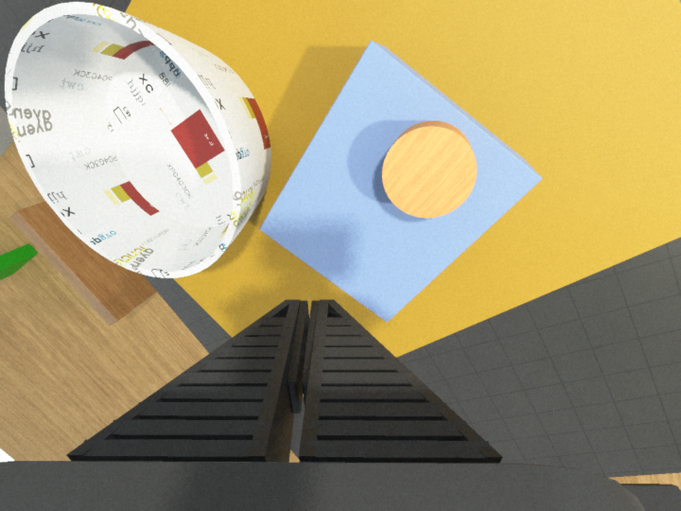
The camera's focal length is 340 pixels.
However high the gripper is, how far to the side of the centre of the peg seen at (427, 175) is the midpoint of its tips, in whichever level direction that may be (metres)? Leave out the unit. 0.032
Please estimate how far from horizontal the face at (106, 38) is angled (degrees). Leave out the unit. 79
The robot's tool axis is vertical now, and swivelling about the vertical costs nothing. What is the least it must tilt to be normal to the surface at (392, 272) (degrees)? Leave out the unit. 0
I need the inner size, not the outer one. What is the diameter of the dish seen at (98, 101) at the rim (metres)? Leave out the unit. 0.138
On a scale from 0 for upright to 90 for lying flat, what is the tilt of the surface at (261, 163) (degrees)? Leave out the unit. 11
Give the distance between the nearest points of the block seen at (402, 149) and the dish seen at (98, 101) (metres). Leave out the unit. 0.010
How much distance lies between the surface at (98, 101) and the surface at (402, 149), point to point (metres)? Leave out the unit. 0.215
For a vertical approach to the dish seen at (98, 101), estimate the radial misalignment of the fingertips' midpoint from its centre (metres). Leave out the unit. 0.141
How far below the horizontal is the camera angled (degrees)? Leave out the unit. 59
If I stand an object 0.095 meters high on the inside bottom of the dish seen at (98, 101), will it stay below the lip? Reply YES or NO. NO
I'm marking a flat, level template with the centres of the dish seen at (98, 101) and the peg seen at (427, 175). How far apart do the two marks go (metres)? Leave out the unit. 0.166
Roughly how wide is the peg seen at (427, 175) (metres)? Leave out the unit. 0.039
